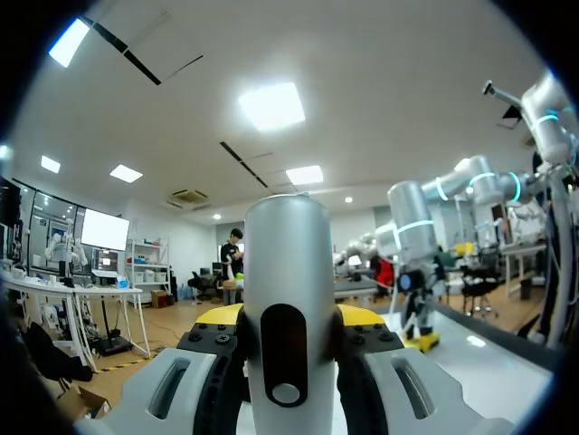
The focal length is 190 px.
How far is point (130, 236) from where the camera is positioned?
11.017 feet

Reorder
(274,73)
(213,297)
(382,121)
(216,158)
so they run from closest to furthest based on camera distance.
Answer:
(274,73) < (382,121) < (216,158) < (213,297)

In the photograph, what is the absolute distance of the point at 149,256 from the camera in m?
3.76

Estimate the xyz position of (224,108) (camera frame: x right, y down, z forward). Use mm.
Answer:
(-776, -1296, 1770)

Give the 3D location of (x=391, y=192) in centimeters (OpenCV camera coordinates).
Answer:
(24.9, -8.0, 44.3)

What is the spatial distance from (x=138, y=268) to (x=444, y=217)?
26.711ft

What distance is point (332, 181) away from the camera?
379.0 cm

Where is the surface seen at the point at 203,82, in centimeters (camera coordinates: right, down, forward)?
(-89.4, -139.5, 134.4)

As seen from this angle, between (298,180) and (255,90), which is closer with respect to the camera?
(255,90)

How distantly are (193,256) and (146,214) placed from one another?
1879 mm

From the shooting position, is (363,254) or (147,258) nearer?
(363,254)

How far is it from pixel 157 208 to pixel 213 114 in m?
3.71

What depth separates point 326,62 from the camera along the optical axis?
50.49 inches

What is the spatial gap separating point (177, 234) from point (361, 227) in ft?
16.80

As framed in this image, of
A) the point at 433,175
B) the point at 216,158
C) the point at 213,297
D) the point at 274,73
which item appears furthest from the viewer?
the point at 213,297

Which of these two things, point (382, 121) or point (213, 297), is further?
point (213, 297)

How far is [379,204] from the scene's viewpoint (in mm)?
4983

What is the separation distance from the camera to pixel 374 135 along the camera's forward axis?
7.771 ft

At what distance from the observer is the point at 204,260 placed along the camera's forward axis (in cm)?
536.2

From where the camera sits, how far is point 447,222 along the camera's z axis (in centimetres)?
427.8

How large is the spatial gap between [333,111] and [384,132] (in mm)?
882

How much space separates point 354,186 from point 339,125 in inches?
77.37

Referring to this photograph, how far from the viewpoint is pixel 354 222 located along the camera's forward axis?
5.08 meters
